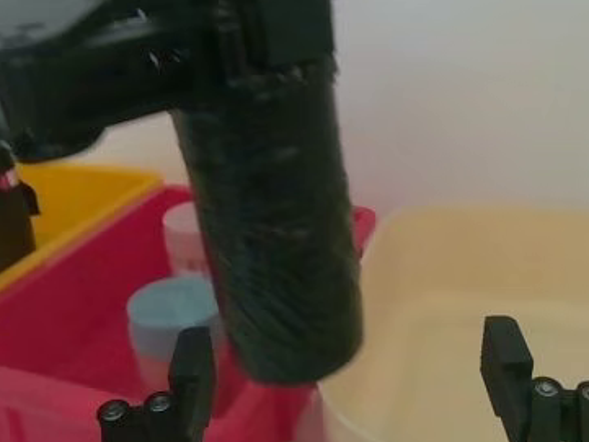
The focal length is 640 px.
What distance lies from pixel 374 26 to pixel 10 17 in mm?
354

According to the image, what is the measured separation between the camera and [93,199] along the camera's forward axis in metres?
0.549

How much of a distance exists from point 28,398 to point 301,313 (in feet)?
0.560

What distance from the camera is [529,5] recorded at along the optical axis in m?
0.422

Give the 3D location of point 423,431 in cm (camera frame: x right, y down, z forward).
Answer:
(7.4, 12.0, 36.4)

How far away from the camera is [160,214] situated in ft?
1.647

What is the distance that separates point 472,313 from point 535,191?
105 mm

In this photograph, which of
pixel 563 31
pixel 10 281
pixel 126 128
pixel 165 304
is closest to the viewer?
pixel 165 304

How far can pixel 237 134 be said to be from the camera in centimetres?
15.3

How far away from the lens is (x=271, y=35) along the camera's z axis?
0.138 metres

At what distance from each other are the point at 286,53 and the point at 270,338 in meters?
0.083

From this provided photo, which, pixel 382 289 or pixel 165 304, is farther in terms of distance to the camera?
pixel 382 289

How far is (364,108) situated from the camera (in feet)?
1.621

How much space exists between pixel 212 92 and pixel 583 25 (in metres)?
0.359

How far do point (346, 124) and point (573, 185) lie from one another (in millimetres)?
177

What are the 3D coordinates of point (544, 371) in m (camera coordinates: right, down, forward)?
(0.157, 0.094, 0.397)

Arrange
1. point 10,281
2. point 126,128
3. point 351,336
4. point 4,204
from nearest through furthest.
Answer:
point 351,336, point 10,281, point 4,204, point 126,128

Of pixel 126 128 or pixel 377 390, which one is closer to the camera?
pixel 377 390

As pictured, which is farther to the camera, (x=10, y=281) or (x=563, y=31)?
(x=563, y=31)

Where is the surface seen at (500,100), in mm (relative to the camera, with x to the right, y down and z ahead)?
(149, -88, 455)

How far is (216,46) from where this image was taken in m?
0.139

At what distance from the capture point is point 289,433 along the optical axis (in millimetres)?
351

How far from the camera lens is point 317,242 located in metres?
0.173
